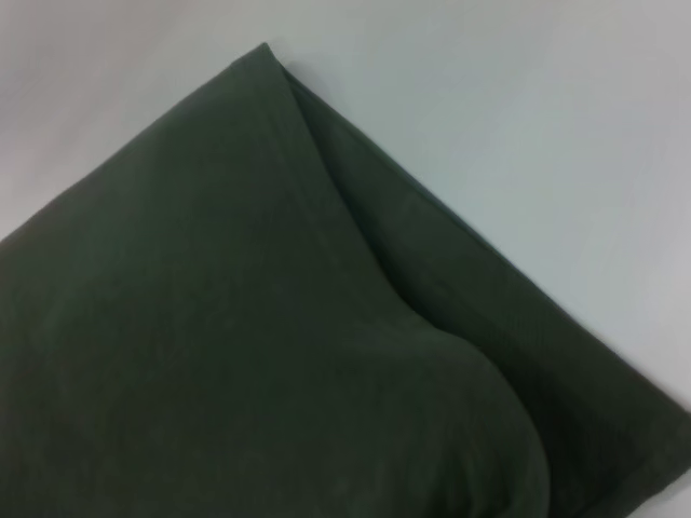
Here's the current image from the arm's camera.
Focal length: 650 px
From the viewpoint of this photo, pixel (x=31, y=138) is 32.8 centimeters away.
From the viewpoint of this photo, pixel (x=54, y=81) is 33.5 centimeters away.
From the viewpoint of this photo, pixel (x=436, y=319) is 23.7 centimeters away.
